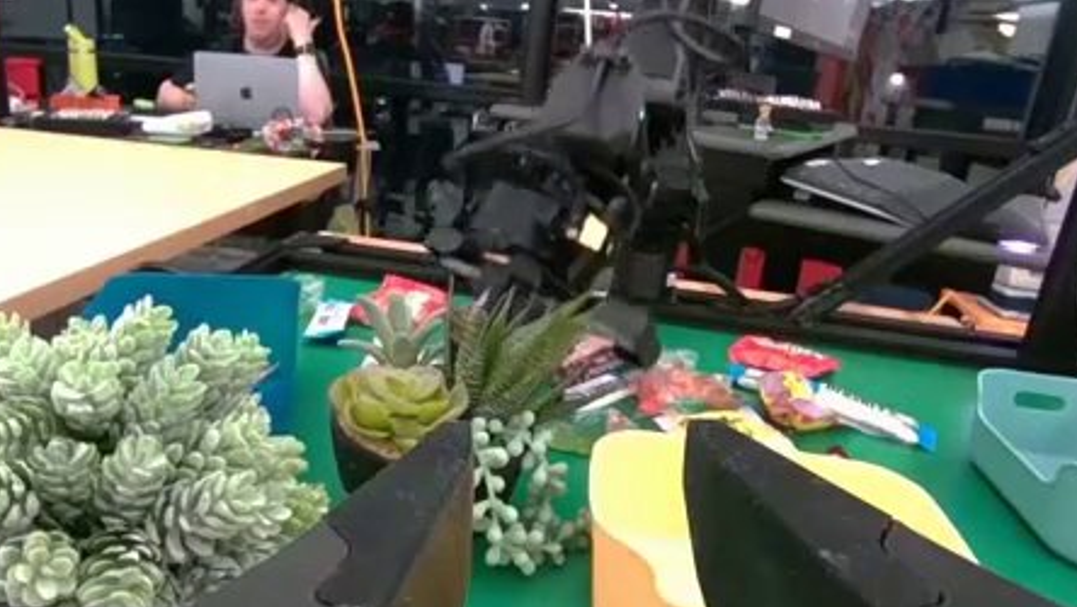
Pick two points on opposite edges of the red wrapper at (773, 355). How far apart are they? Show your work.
Physical size ~ 8.3 cm
Edge pixels: (733, 345), (834, 371)
Apparent size = sqrt((834 - 733)**2 + (371 - 345)**2) = 104 px
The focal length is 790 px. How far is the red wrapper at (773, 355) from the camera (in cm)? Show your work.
Depth = focal length * physical size / apparent size = 790 * 8.3 / 104 = 63.0 cm
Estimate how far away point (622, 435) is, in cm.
38.8
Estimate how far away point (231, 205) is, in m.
0.967
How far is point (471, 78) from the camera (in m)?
3.405
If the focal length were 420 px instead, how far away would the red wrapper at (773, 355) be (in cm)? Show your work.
Depth = focal length * physical size / apparent size = 420 * 8.3 / 104 = 33.5 cm
